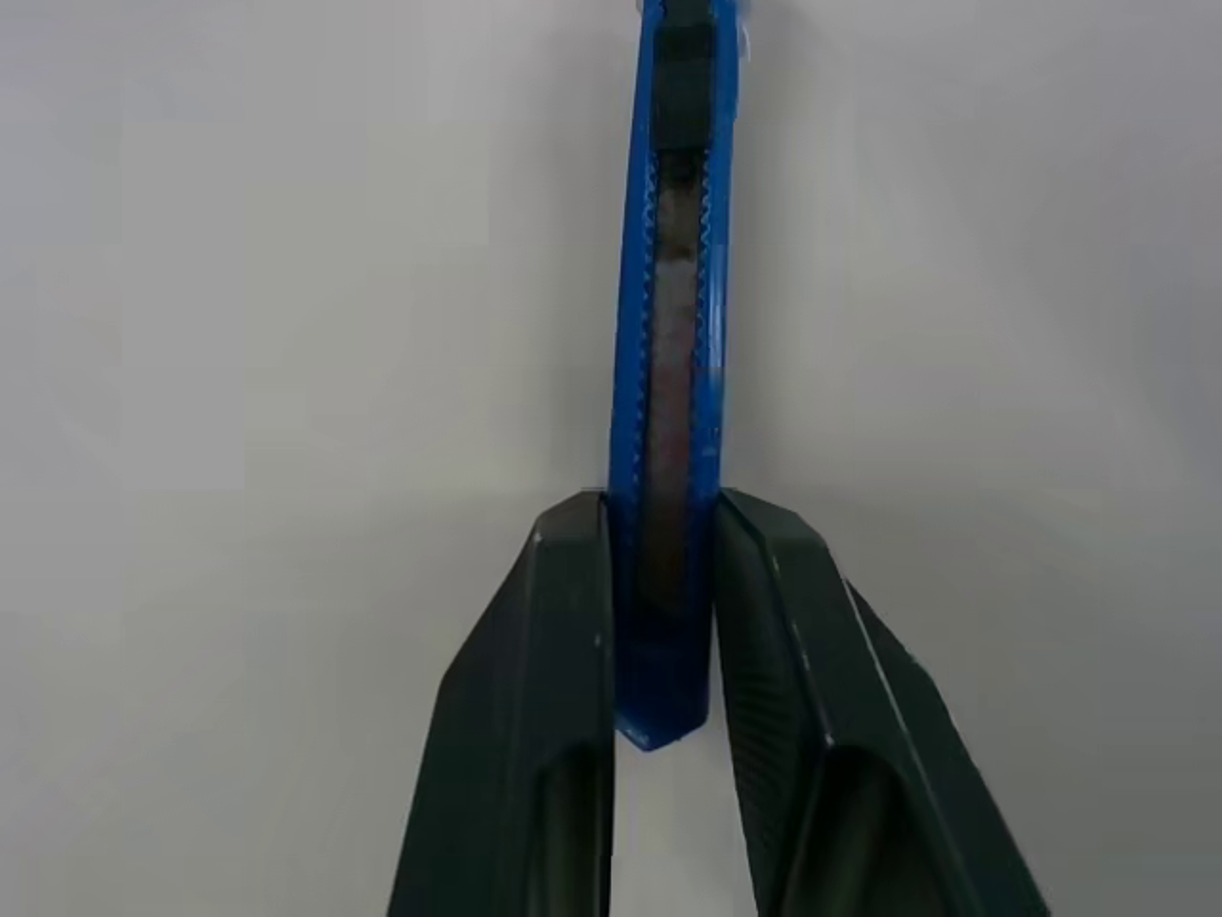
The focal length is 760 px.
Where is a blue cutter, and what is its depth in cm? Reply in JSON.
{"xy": [671, 383], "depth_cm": 9.5}
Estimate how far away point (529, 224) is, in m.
0.118
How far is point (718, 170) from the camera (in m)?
0.096
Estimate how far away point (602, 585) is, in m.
0.070
